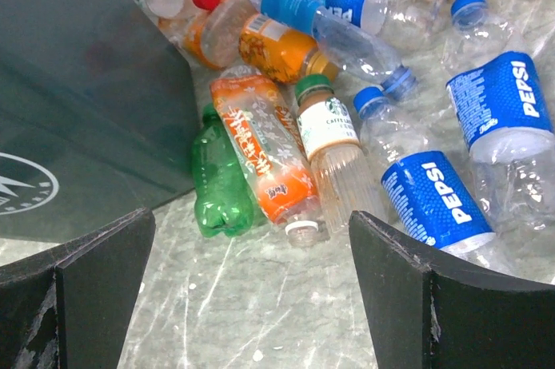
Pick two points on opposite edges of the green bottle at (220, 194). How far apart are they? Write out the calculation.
Real span ≈ 12.5 cm
Edges: (201, 129), (233, 235)
Span in pixels = sqrt((233 - 201)^2 + (235 - 129)^2) = 111 px
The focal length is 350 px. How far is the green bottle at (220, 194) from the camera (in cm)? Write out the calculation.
Depth = focal length * real span / span in pixels = 350 * 12.5 / 111 = 39.4 cm
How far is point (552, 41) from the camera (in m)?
0.316
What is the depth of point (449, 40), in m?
0.350
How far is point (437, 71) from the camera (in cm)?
35.3
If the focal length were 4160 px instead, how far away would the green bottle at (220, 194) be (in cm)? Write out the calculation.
Depth = focal length * real span / span in pixels = 4160 * 12.5 / 111 = 468.5 cm
